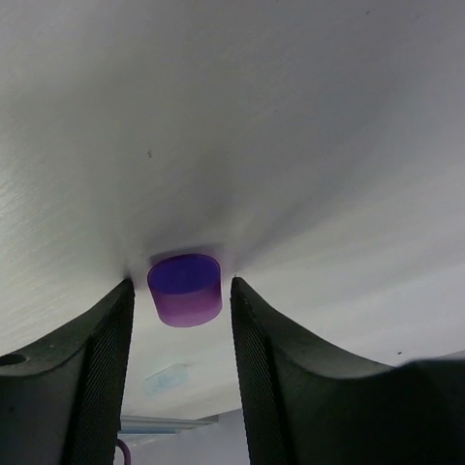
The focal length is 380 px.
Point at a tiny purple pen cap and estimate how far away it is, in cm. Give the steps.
Location: (184, 281)
Edges: (153, 299), (220, 282)
Apparent size = sqrt((220 - 153)**2 + (299 - 282)**2) = 69 px
Actual size ~ 2.5 cm
Distance from the camera = focal length * actual size / apparent size = 380 * 2.5 / 69 = 13.8 cm
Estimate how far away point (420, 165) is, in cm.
11.0
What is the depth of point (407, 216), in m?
0.13
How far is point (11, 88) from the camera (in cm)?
7.1
